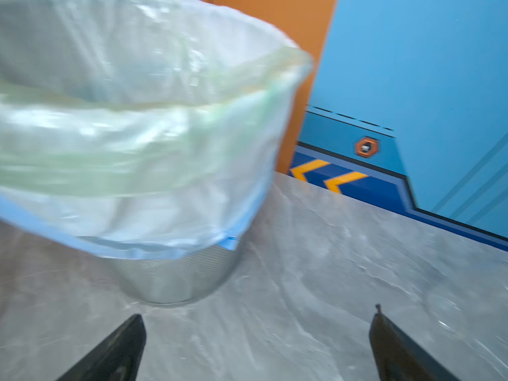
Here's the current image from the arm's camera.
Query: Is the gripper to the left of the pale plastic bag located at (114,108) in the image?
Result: No
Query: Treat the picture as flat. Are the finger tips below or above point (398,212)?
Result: Below
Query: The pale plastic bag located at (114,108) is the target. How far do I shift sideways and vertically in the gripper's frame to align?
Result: Left: 63 millimetres, then up: 76 millimetres
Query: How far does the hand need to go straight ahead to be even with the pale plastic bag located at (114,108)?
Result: 41 millimetres
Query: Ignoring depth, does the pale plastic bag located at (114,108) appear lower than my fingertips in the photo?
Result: No
